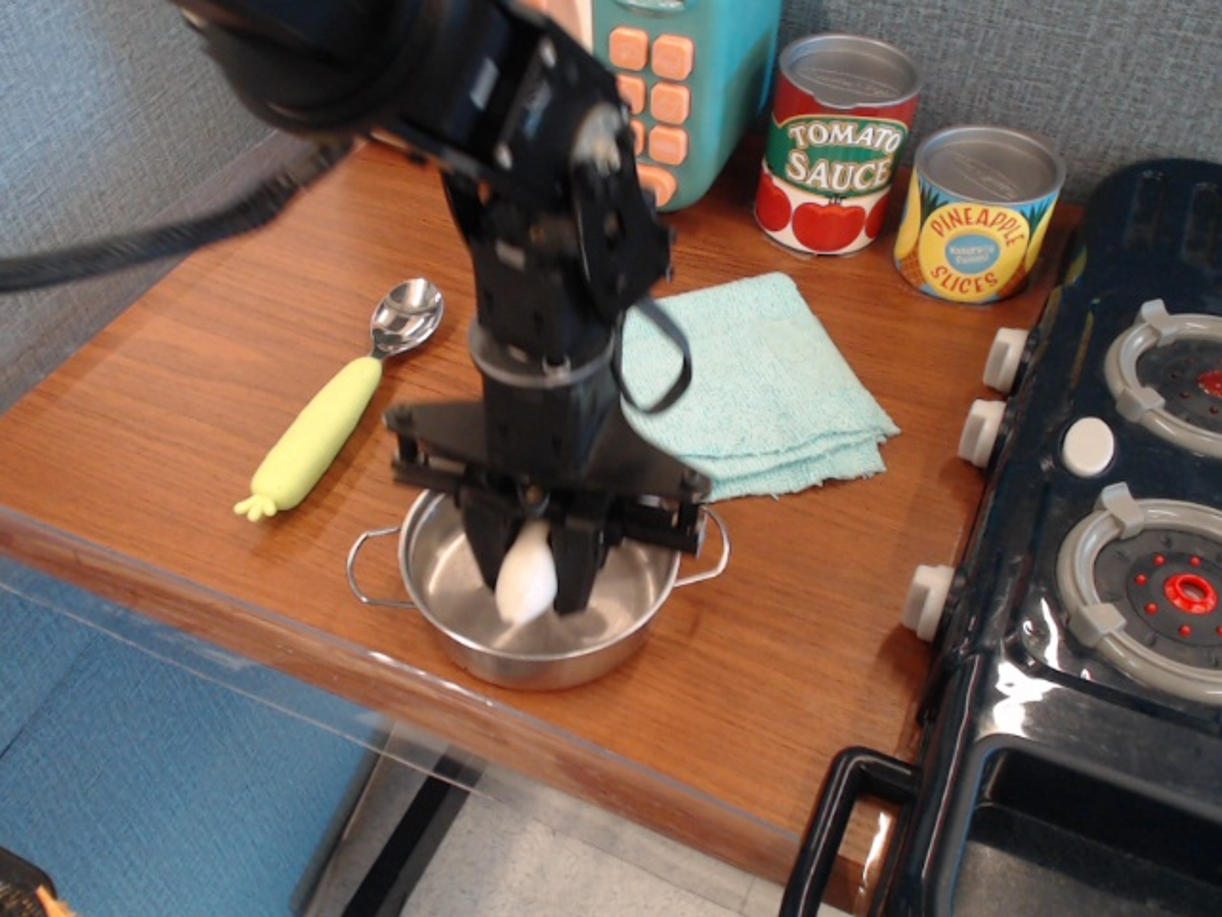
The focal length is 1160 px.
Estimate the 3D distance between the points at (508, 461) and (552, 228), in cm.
7.8
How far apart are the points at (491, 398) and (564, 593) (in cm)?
8.1
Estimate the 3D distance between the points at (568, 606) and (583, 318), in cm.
11.5
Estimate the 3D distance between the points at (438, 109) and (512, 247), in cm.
7.0
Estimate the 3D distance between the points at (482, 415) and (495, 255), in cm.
7.8
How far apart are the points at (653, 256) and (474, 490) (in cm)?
9.7
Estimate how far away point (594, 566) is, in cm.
36.0
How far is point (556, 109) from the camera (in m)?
0.243
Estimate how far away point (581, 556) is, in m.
0.359
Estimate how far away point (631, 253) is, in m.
0.295
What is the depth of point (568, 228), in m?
0.295
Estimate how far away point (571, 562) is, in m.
0.363
